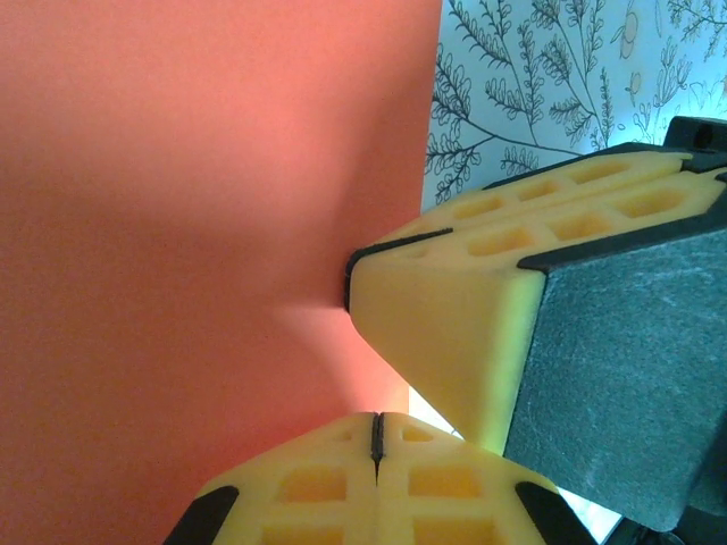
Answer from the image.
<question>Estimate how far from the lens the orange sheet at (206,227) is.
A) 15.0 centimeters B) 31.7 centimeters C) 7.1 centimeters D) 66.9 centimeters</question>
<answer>C</answer>
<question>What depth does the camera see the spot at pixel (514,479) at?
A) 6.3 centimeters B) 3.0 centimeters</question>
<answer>A</answer>
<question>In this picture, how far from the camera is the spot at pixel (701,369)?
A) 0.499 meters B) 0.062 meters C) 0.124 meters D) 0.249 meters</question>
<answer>B</answer>
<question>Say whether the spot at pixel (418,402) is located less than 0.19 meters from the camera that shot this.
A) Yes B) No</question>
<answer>A</answer>
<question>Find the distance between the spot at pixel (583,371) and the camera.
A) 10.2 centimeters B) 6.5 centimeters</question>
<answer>B</answer>
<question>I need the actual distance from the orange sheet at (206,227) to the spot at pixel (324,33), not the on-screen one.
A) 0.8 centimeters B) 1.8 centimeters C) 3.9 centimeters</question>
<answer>C</answer>
